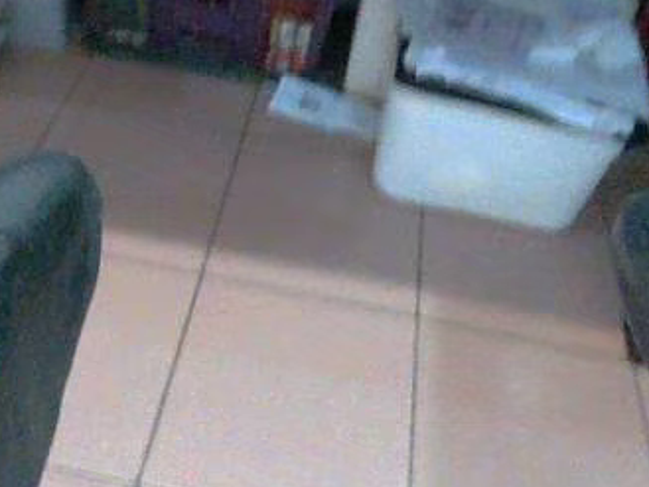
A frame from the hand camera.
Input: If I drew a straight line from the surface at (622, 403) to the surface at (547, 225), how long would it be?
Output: around 25.8 centimetres
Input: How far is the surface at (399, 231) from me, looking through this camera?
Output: around 111.2 centimetres
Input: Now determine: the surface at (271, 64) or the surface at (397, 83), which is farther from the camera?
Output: the surface at (271, 64)
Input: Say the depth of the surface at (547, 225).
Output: around 113.1 centimetres
